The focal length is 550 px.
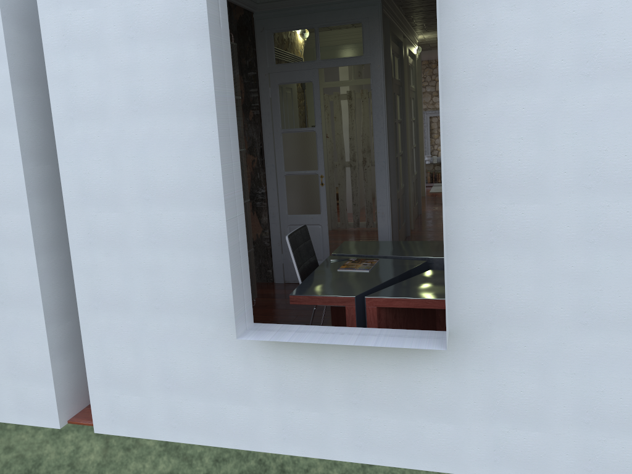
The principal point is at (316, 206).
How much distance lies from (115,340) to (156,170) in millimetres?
986

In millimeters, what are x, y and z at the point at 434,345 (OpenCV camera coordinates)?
(501, 588, 2315)

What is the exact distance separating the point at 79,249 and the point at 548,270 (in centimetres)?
234

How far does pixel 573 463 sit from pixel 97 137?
2.72m

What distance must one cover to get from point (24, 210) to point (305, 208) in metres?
3.01

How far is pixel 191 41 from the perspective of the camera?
101 inches

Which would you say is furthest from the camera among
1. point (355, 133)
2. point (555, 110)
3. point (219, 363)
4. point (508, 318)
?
point (355, 133)

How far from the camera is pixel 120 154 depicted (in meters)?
2.78

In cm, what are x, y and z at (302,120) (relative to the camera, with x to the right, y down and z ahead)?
(-14, -86, 548)

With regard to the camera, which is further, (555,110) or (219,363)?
(219,363)

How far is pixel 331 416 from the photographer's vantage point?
2.68 m

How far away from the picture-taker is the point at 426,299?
3.00 metres

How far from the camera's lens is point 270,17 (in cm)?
539

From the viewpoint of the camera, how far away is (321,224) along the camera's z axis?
558 cm

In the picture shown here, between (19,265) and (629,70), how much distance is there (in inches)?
124

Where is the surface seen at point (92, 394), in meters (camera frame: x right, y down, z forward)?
(-1.26, 1.06, 3.07)

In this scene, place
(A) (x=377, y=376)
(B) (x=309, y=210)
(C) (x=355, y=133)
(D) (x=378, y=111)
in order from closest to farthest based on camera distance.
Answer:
(A) (x=377, y=376), (D) (x=378, y=111), (B) (x=309, y=210), (C) (x=355, y=133)

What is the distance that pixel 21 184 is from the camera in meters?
2.98

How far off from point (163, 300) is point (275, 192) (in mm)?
2903

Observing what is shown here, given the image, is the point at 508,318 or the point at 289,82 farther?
the point at 289,82

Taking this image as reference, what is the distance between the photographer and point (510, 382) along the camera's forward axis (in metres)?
2.42

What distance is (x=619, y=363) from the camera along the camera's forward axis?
89.7 inches

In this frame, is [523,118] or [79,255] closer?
[523,118]
